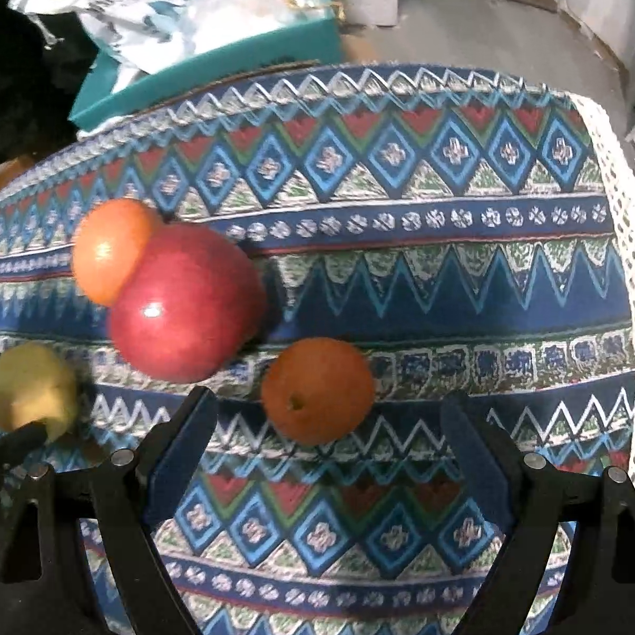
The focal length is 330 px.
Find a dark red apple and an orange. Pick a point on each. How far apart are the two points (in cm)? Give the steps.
Dark red apple: at (190, 305), depth ~ 11.0 cm
Orange: at (319, 386), depth ~ 11.6 cm
Gap across the image ~ 5.5 cm
Depth gap = 11.6 - 11.0 = 0.6 cm
Distance = sqrt(gap across the image**2 + depth gap**2) = sqrt(5.5**2 + 0.6**2) = 5.5 cm
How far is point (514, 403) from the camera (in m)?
0.13
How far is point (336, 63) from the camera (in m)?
0.29
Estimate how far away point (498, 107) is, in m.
0.15
